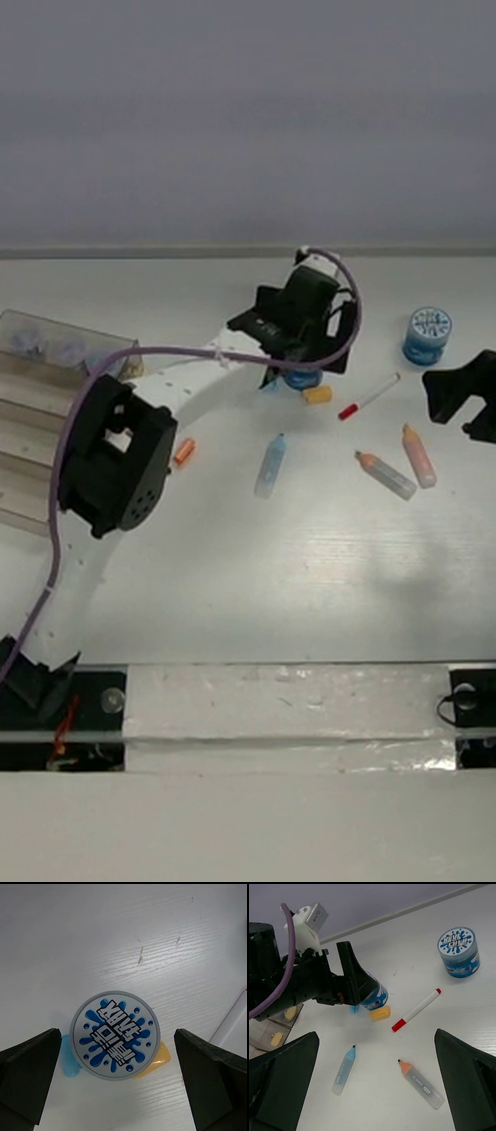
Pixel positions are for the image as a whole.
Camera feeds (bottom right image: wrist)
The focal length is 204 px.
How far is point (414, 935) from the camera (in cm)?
50.2
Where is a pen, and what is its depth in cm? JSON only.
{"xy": [418, 1010], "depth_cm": 40.3}
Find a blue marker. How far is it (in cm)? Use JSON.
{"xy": [345, 1071], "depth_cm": 42.0}
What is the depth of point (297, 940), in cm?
29.2
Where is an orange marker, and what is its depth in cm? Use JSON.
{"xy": [421, 1083], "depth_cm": 33.9}
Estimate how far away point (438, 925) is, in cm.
47.9
